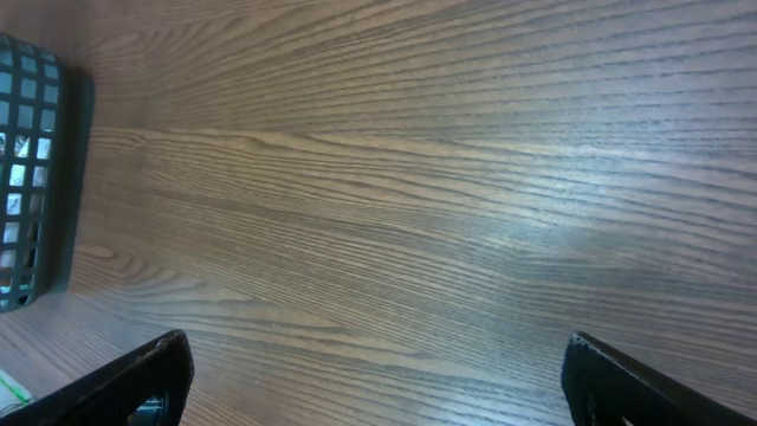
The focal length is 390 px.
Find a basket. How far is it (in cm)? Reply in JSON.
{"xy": [45, 89], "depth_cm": 47.1}
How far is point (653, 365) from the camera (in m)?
0.226
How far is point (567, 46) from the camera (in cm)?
25.1
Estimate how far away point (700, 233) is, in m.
0.217
